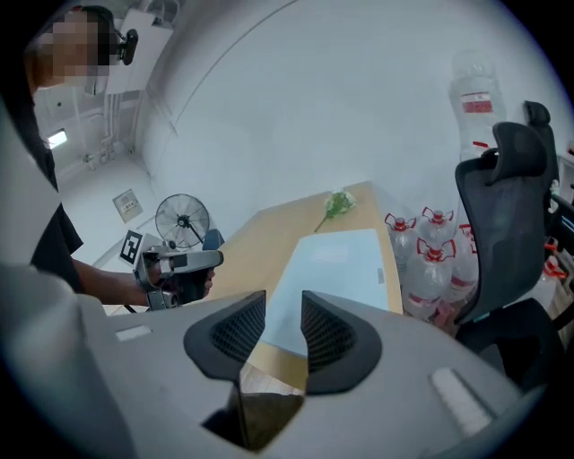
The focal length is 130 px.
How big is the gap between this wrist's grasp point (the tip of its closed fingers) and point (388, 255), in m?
0.373

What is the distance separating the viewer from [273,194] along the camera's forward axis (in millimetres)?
1167

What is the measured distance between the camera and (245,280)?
513 mm

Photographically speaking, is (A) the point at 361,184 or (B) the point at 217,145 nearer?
(A) the point at 361,184

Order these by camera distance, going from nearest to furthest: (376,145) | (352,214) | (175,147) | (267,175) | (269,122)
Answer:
(352,214), (376,145), (269,122), (267,175), (175,147)

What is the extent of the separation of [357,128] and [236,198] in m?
1.229

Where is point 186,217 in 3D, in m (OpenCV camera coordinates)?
(-1.426, -0.142, 1.739)

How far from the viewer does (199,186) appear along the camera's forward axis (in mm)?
1536

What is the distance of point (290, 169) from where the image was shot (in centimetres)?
99.9

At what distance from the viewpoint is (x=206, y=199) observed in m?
1.587

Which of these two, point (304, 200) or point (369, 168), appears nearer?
point (369, 168)

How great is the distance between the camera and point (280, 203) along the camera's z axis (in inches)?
46.46

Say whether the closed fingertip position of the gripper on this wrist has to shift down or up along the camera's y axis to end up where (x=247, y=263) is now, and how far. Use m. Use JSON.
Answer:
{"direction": "down", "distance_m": 0.118}

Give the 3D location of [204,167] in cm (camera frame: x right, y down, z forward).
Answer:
(-91.9, -68.8, 134.8)

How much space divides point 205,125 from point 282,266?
154.1 cm

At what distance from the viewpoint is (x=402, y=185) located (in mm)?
724

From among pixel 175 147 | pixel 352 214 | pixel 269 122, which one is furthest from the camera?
pixel 175 147

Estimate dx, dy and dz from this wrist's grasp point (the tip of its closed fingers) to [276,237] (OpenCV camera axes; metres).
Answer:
(-0.033, 0.000, 0.604)

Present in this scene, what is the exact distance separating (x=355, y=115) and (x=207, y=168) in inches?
58.05

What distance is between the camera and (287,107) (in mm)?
762

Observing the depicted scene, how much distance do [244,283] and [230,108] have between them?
134.4 cm

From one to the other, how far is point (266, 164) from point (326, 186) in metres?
0.510

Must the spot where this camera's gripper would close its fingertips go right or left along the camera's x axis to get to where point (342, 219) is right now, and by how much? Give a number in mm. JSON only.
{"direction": "right", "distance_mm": 267}

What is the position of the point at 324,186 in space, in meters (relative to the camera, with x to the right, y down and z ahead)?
(0.297, -0.305, 0.959)

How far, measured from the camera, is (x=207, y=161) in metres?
1.289

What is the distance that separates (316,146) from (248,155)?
1.890 ft

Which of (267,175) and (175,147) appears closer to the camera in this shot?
(267,175)
